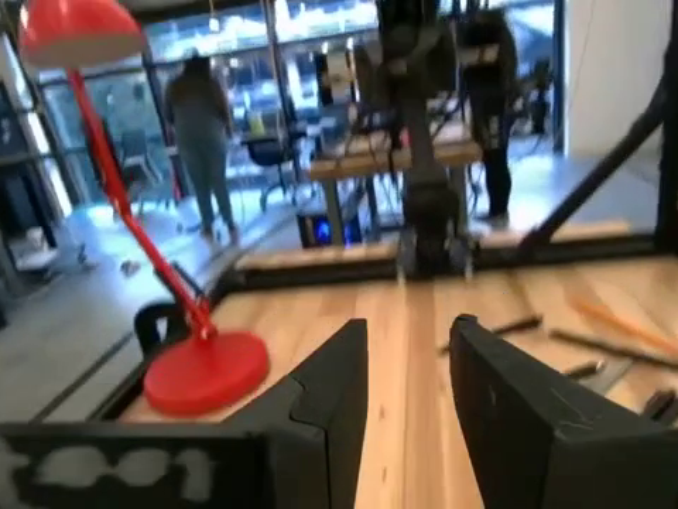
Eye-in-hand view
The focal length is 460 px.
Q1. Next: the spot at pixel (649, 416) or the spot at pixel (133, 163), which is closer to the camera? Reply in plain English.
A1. That would be the spot at pixel (649, 416).

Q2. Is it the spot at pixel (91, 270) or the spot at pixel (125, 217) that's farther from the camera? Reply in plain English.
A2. The spot at pixel (91, 270) is further.

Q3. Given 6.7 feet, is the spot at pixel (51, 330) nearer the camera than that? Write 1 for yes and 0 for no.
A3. 0

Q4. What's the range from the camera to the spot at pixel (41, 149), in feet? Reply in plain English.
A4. It's 14.0 feet away.

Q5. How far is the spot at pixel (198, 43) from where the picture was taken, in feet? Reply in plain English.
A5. Somewhere near 13.3 feet.

